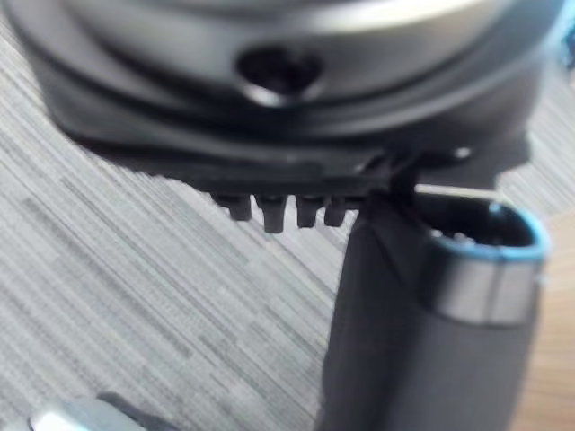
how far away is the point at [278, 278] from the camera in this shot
61 cm.
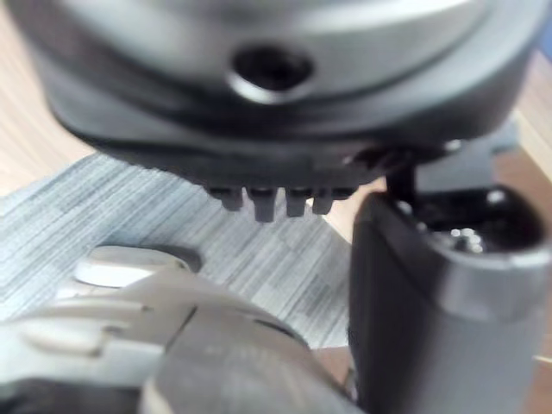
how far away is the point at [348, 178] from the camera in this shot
6 cm.
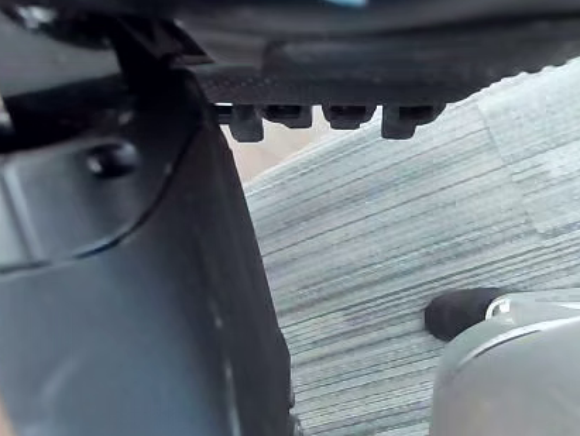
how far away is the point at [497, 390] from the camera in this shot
15 cm.
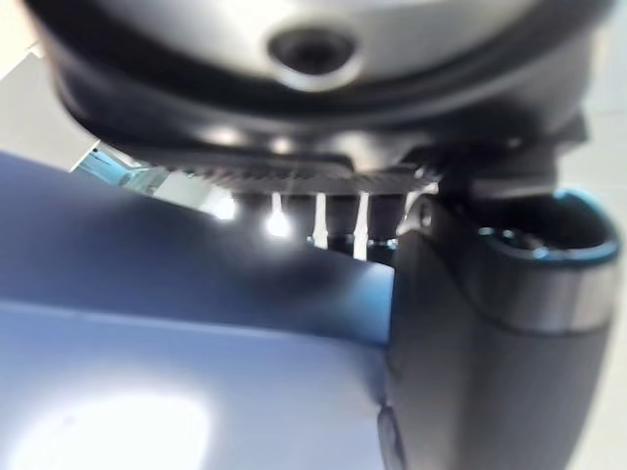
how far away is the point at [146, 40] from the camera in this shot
4 cm.
